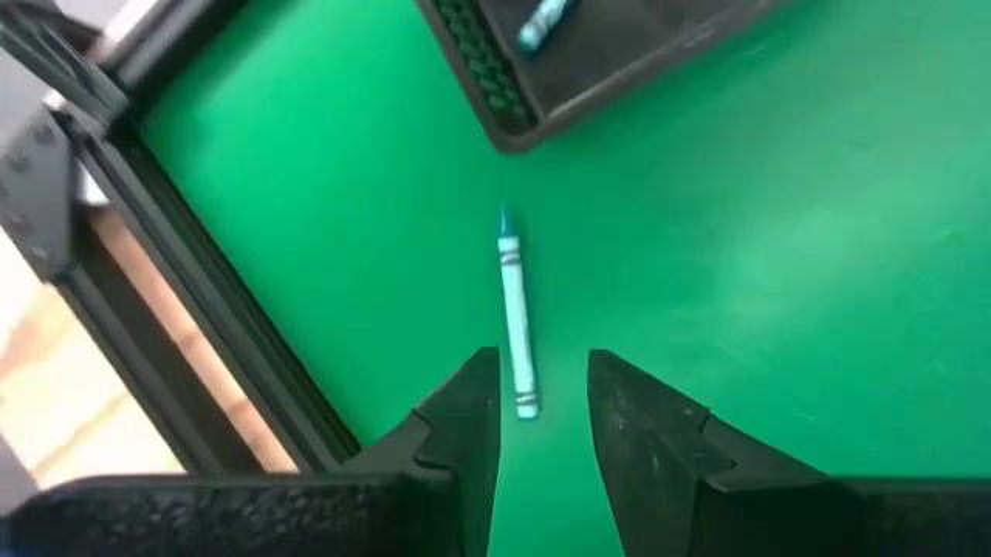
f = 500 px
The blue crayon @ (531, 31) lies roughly 14.5 centimeters from the fingertips.
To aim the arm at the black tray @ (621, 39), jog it 3.7 centimeters to the right and 7.8 centimeters up.
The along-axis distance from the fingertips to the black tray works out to 11.9 centimeters.
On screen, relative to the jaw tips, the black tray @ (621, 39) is higher.
